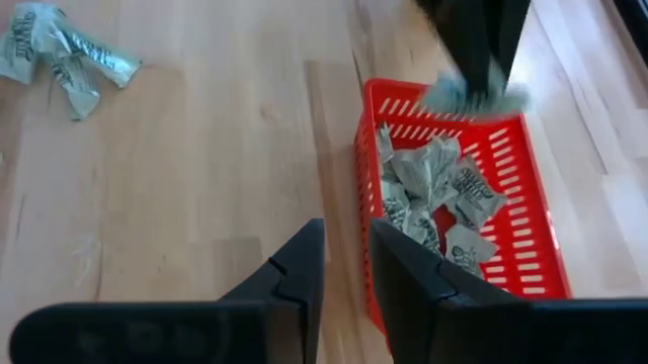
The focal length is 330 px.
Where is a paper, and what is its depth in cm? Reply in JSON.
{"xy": [471, 251], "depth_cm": 21.5}
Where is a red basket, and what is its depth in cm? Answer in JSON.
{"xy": [524, 269], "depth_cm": 20.3}
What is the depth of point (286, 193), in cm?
21.9
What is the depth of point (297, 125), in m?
0.238
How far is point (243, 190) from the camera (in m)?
0.213
